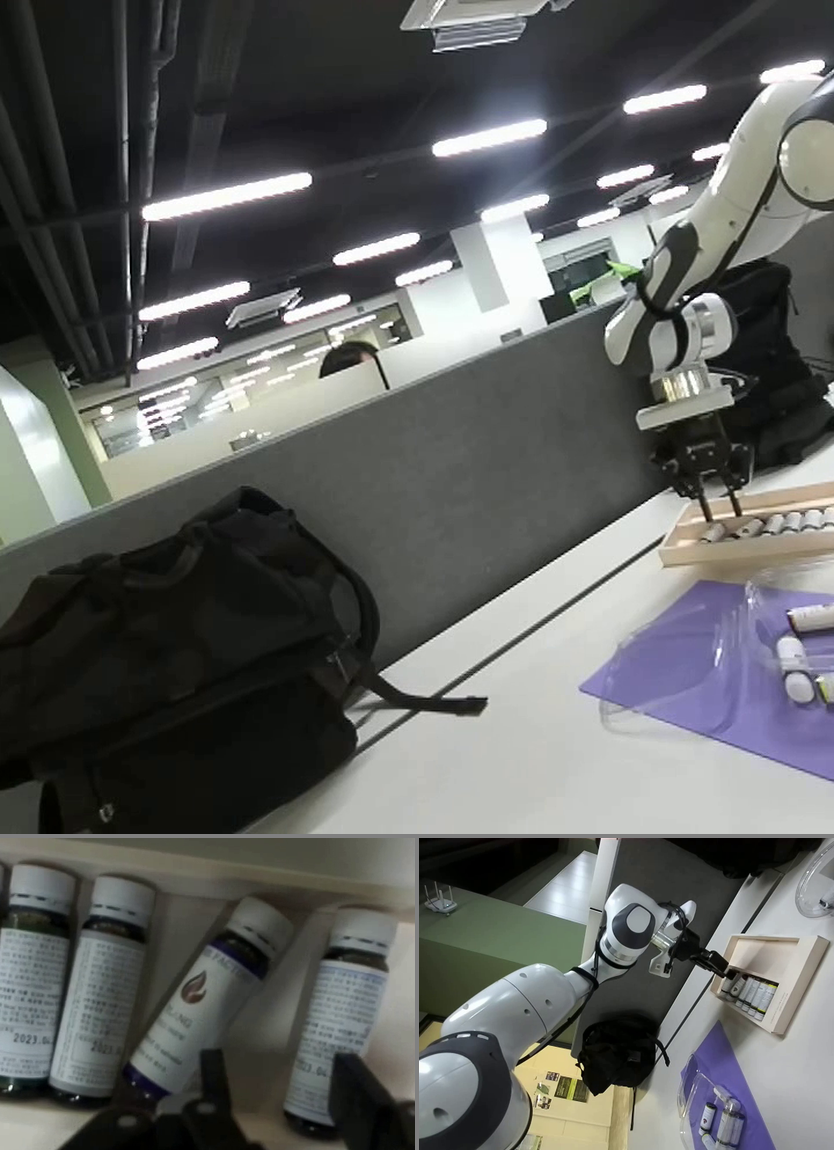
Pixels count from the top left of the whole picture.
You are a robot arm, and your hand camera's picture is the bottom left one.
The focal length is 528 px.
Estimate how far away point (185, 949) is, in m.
0.20
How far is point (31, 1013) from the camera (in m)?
0.18
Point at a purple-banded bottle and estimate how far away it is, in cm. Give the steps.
Position in the image: (197, 1010)
Edge pixels: (142, 1096), (273, 907)
Size in pixels = sqrt((273 - 142)**2 + (1096 - 907)**2) = 230 px
Actual size ~ 7.8 cm
Distance = focal length * actual size / size in pixels = 528 * 7.8 / 230 = 17.9 cm
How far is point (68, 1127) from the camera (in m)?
0.18
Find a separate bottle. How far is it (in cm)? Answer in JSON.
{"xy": [340, 1010], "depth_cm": 17.7}
